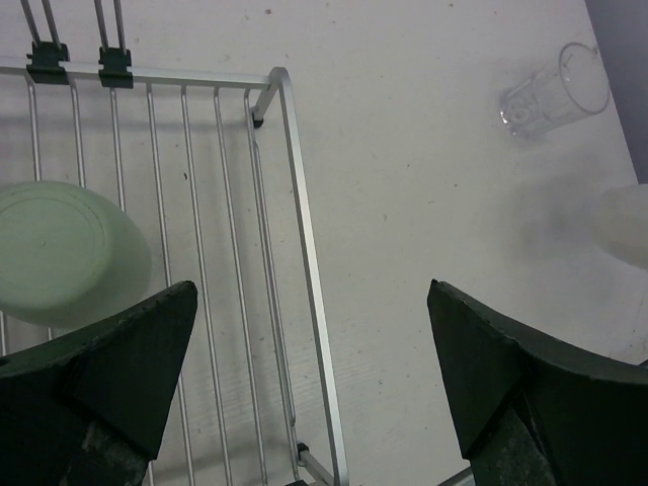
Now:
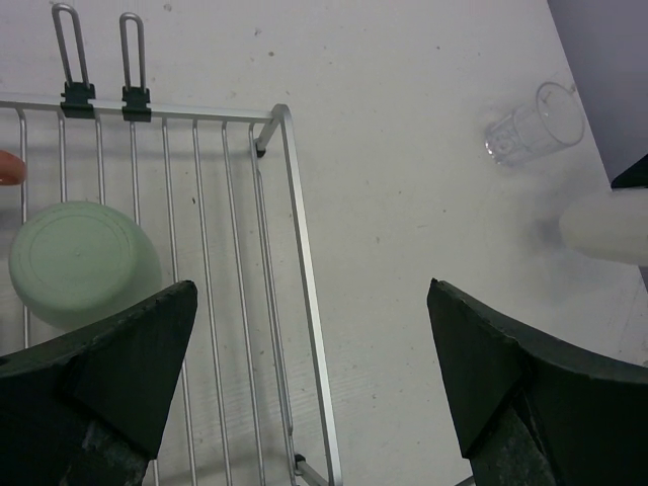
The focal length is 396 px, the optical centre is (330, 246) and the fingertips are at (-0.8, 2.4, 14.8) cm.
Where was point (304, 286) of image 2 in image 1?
[306, 268]
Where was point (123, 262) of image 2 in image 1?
[96, 252]
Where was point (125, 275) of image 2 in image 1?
[100, 267]
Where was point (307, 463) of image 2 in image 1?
[310, 453]
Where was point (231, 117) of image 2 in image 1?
[223, 83]
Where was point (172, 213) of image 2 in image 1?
[161, 190]
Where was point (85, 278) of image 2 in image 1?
[52, 271]
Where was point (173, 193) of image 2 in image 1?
[161, 169]
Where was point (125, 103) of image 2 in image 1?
[102, 66]
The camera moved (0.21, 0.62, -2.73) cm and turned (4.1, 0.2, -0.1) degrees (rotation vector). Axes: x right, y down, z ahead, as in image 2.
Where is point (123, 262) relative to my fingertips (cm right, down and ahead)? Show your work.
Match in image 1: (96, 252)
Lens distortion: small
With the camera's turn undone = (96, 252) rotated by (-4.1, -0.2, 0.1) degrees = (93, 280)
Disparity in x = 93 - 123 = -30 px
Pixels from centre = 93 - 330 = -237 px
Depth = (focal length * move right - pixels from centre * move ahead) / disparity = (396 * 0.21 - (-237) * (-2.73)) / (-30) = (83.16 - 647.01) / (-30) = -563.85 / (-30) = 18.8 cm
Right of the camera = (x - centre x) * depth / focal length = (123 - 330) * 18.8 / 396 = -9.8 cm
Down from the camera = (y - centre y) * depth / focal length = (262 - 246) * 18.8 / 396 = 0.8 cm
From the fingertips = (right, down, depth) - fingertips = (-9.8, 0.8, 18.8) - (-0.8, 2.4, 14.8) = (-9.0, -1.6, 4.0) cm
Would closing now pinch that exact spot? no
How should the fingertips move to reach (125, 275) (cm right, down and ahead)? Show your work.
Match in image 1: (100, 267)
Lens distortion: small
With the camera's turn undone = (100, 267) rotated by (-4.1, -0.2, 0.1) degrees = (97, 295)
Disparity in x = 97 - 125 = -28 px
Pixels from centre = 97 - 330 = -233 px
Depth = (focal length * move right - pixels from centre * move ahead) / disparity = (396 * 0.21 - (-233) * (-2.73)) / (-28) = (83.16 - 636.09) / (-28) = -552.93 / (-28) = 19.7 cm
Right of the camera ~ -10.3 cm
Down from the camera ~ 1.5 cm
From the fingertips = (right, down, depth) - fingertips = (-10.3, 1.5, 19.7) - (-0.8, 2.4, 14.8) = (-9.5, -0.9, 4.9) cm
Would closing now pinch that exact spot? no
